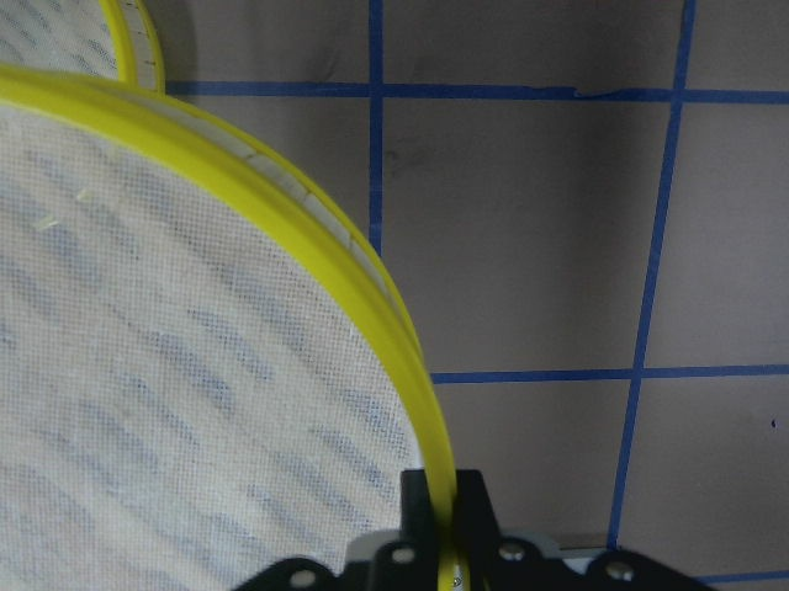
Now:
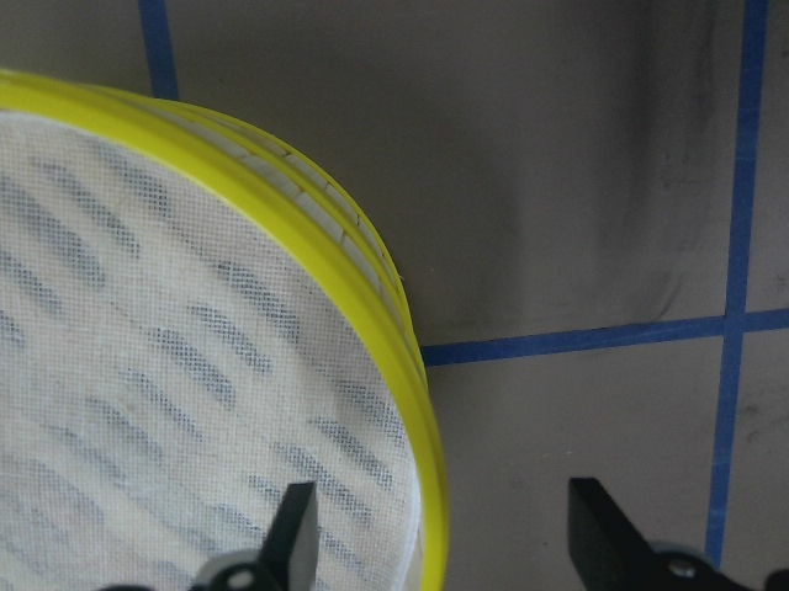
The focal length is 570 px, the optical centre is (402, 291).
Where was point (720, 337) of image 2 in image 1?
[367, 99]
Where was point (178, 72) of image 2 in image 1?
out of view
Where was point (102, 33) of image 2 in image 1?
out of view
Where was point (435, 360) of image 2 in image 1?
[181, 91]
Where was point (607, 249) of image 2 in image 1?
[289, 28]
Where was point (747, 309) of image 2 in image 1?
[384, 81]
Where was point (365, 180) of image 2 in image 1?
out of view
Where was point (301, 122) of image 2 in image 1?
out of view
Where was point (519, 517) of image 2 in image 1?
hidden
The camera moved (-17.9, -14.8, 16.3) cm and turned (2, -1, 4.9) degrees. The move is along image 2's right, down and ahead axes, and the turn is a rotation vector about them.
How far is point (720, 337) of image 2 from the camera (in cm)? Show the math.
In image 1: (367, 99)
Lens distortion: small
With the camera's turn undone = (367, 99) rotated by (-2, 1, -4.9) degrees = (362, 124)
Shift in x = 362 − 720 = -358 px
Pixels from centre = 362 − 402 = -40 px
Depth = (focal length × move right − pixels from centre × move ahead) ÷ shift = (570 × (-17.9) − (-40) × 16.3) ÷ (-358) = (-10203 − (-652)) ÷ (-358) = -9551 ÷ (-358) = 26.7 cm
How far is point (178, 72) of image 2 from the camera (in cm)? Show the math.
In image 1: out of view, so can't triangulate
Depth ≈ 21.9 cm
